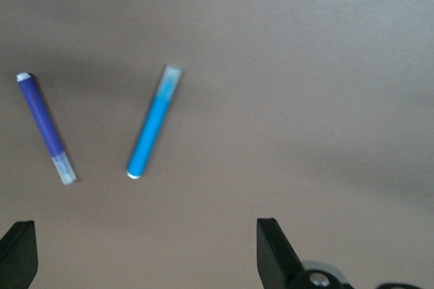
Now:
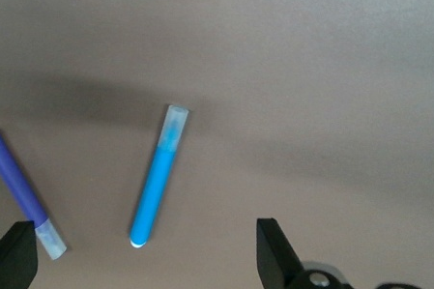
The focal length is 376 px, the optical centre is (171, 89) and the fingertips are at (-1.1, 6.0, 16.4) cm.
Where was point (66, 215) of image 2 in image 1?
[78, 149]
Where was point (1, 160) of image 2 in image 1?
[32, 101]
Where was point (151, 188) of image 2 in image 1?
[148, 129]
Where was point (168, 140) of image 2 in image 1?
[164, 92]
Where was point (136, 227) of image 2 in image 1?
[133, 162]
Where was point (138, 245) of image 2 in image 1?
[134, 176]
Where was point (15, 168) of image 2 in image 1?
[43, 108]
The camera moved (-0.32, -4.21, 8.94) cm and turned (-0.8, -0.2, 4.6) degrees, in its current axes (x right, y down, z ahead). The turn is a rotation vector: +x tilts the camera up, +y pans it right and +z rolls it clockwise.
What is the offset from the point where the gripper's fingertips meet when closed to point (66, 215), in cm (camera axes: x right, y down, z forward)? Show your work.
In image 1: (78, 149)
Lens distortion: small
Without the rotation = (78, 149) rotated by (0.8, 0.2, -4.6) degrees = (84, 151)
Disparity in y = 151 - 215 = -64 px
Pixels from centre = 151 - 89 = 62 px
Depth = (focal length * move down - pixels from centre * move ahead) / disparity = (376 * (-4.21) - 62 * 8.94) / (-64) = (-1582.96 - 554.28) / (-64) = -2137.24 / (-64) = 33.4 cm
Right of the camera = (x - centre x) * depth / focal length = (66 - 171) * 33.4 / 376 = -9.3 cm
Down from the camera = (y - centre y) * depth / focal length = (215 - 89) * 33.4 / 376 = 11.2 cm
From the fingertips = (right, down, depth) - fingertips = (-9.3, 11.2, 33.4) - (-1.1, 6.0, 16.4) = (-8.2, 5.2, 17.0) cm
Is that point where the fingertips would close? no
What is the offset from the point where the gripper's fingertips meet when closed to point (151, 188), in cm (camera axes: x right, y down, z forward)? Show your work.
In image 1: (148, 129)
Lens distortion: small
Without the rotation = (148, 129) rotated by (0.8, 0.2, -4.6) degrees = (152, 125)
Disparity in y = 125 - 188 = -63 px
Pixels from centre = 125 - 89 = 36 px
Depth = (focal length * move down - pixels from centre * move ahead) / disparity = (376 * (-4.21) - 36 * 8.94) / (-63) = (-1582.96 - 321.84) / (-63) = -1904.8 / (-63) = 30.2 cm
Right of the camera = (x - centre x) * depth / focal length = (151 - 171) * 30.2 / 376 = -1.6 cm
Down from the camera = (y - centre y) * depth / focal length = (188 - 89) * 30.2 / 376 = 8.0 cm
From the fingertips = (right, down, depth) - fingertips = (-1.6, 8.0, 30.2) - (-1.1, 6.0, 16.4) = (-0.5, 2.0, 13.8) cm
Is that point where the fingertips would close? no
